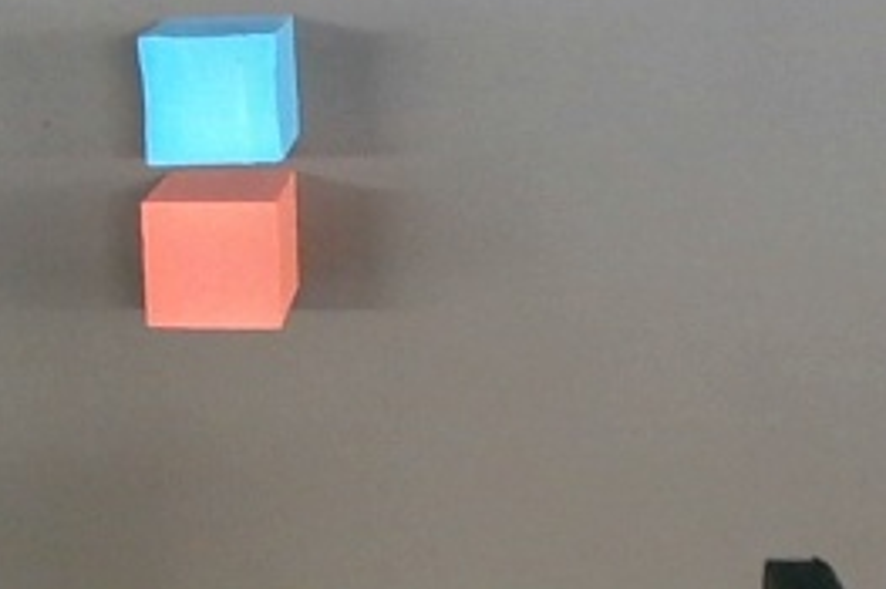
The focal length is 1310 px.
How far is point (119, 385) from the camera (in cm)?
67.6
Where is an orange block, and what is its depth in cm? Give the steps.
Pixel: (224, 227)
Endpoints: (143, 249), (294, 249)
Apparent size = 294 - 143 = 151 px
True size: about 6.9 cm
Depth = focal length * true size / apparent size = 1310 * 6.9 / 151 = 59.9 cm
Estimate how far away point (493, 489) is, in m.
0.685
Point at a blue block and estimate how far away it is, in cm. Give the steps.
Pixel: (224, 99)
Endpoints: (147, 93), (295, 88)
Apparent size = sqrt((295 - 147)^2 + (93 - 88)^2) = 148 px
True size: about 6.6 cm
Depth = focal length * true size / apparent size = 1310 * 6.6 / 148 = 58.4 cm
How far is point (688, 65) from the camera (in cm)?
63.5
